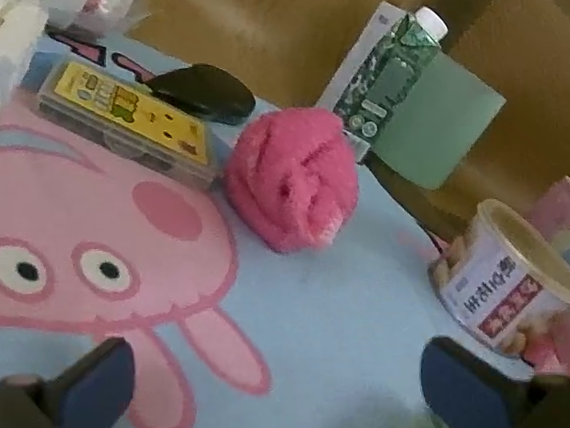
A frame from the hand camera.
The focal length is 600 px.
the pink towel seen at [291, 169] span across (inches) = 2
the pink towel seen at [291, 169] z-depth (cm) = 25
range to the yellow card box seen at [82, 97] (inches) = 10
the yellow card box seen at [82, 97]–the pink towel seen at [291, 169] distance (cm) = 10
